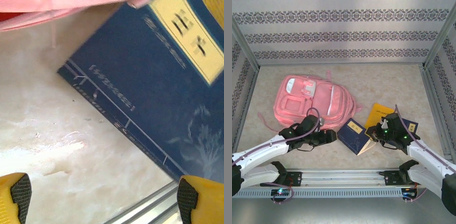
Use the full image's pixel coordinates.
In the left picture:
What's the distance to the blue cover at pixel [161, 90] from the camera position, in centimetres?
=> 17.3
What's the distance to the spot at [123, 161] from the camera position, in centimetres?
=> 23.2
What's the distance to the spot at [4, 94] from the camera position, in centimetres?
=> 13.9
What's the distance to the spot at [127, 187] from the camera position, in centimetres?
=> 24.4
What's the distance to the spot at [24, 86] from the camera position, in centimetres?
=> 14.7
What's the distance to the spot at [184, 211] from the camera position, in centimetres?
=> 9.0
